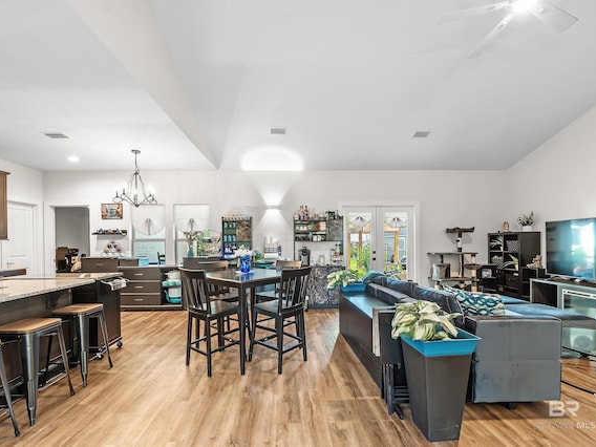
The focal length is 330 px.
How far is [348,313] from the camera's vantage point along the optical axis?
3.91 meters

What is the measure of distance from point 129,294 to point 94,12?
15.8 feet

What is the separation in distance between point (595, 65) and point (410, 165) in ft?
9.65

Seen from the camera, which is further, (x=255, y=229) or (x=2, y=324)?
(x=255, y=229)

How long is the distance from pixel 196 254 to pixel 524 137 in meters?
6.32

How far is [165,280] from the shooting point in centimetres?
592

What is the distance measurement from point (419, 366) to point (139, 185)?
6.07 meters

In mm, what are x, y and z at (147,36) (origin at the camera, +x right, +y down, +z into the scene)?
(-1391, -1726, 2980)

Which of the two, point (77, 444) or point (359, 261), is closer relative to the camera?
point (77, 444)

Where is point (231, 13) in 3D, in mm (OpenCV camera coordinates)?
(-662, -2076, 3229)

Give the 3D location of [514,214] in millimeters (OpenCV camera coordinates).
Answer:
(4372, -180, 6888)

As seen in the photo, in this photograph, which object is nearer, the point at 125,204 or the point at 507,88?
the point at 507,88

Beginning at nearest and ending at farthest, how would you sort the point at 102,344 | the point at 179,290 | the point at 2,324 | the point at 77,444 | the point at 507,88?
the point at 77,444, the point at 2,324, the point at 102,344, the point at 507,88, the point at 179,290

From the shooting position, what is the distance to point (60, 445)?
6.86ft

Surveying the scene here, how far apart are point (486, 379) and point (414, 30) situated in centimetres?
342

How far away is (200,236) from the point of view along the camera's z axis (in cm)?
648

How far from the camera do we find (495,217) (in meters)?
7.08

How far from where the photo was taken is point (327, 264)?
6329 millimetres

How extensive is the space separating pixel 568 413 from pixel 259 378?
2458mm

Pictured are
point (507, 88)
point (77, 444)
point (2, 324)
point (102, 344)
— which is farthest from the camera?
point (507, 88)

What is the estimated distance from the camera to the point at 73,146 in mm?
4784

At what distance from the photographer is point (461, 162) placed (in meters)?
6.71

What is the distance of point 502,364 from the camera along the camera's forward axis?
256 cm
